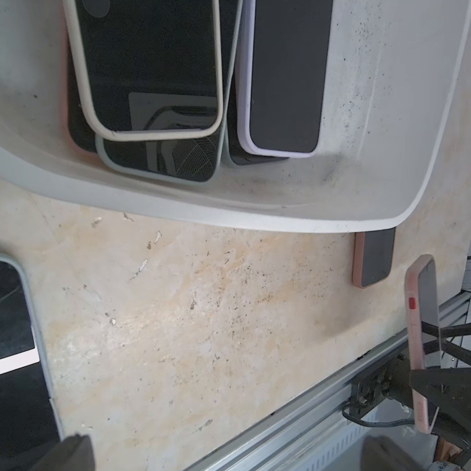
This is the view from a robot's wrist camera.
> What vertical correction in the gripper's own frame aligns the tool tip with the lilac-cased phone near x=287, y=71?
Up: 10.3cm.
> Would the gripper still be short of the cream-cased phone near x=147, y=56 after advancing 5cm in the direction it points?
Yes.
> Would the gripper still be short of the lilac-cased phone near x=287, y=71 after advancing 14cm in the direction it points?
Yes.
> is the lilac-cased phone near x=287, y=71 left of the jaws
No.
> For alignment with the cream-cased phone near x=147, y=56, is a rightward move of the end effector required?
No.
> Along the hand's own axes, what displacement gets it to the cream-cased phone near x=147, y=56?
Left: 3.3cm, up: 10.5cm and forward: 11.4cm.
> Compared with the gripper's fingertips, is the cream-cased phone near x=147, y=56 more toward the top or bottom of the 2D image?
Top.
